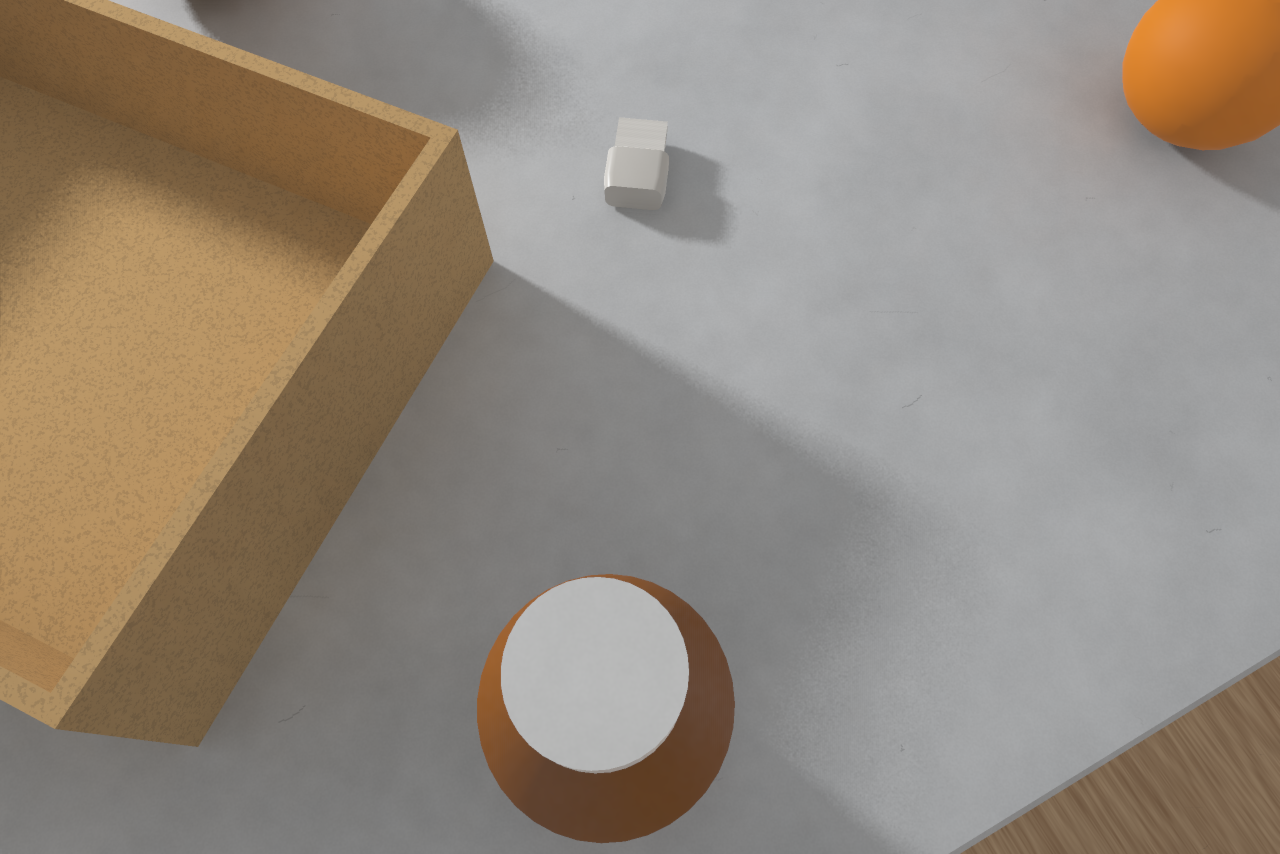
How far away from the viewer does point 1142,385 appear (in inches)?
13.07

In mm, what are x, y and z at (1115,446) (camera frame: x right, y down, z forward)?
(172, 7, 323)

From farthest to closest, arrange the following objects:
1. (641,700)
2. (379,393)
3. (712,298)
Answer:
(712,298)
(379,393)
(641,700)

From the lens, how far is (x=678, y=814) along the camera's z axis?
0.175 m

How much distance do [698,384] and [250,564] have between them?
16.4 cm

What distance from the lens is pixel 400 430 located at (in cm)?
32.6

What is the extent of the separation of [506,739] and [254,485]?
12.9 cm

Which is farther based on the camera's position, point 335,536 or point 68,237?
point 68,237

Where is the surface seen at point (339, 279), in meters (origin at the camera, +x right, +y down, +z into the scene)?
(-0.089, -0.044, 0.263)

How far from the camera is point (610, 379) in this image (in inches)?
13.13

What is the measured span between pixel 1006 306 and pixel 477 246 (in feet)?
0.672

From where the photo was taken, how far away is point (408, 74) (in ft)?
1.285

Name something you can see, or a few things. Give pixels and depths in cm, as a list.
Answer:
- plug (637, 165): 35.4 cm

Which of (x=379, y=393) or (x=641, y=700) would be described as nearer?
(x=641, y=700)

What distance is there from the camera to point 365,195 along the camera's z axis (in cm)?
33.8

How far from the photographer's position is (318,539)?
12.03 inches

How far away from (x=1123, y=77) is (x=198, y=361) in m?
0.383

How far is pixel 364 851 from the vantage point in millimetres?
271
